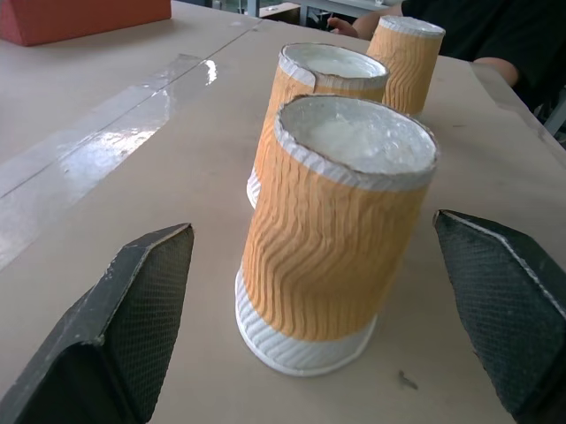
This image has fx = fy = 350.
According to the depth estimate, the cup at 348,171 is 0.089 metres from the camera.
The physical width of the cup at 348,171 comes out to 0.049 metres.
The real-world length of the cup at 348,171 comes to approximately 0.102 metres.
